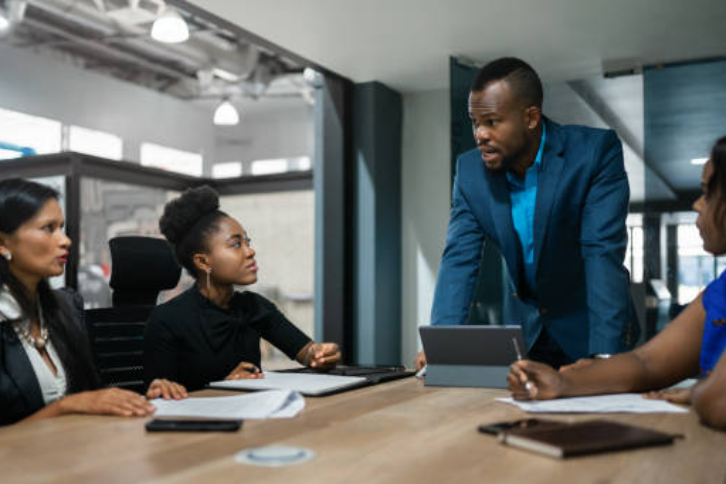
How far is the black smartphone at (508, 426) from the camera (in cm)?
120.2
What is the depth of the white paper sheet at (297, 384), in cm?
177.4
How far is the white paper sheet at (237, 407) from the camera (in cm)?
142.1
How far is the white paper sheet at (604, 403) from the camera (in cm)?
146.1
